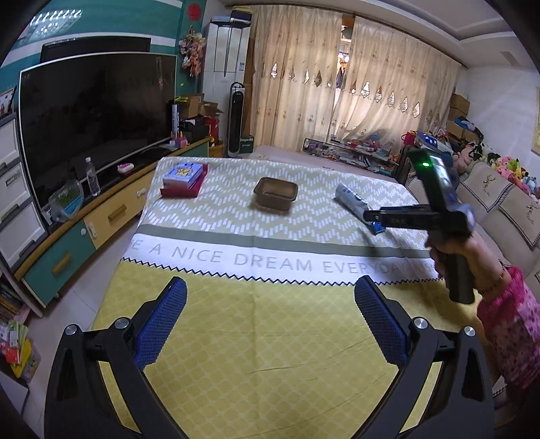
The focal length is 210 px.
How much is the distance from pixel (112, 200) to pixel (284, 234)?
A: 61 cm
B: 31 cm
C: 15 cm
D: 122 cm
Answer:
D
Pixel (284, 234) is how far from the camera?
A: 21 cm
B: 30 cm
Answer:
B
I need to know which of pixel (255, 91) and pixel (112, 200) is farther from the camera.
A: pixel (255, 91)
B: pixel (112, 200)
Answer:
A
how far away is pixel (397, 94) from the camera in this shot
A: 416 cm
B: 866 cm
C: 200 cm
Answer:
C
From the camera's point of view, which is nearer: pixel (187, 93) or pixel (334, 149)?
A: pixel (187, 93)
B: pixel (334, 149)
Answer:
A
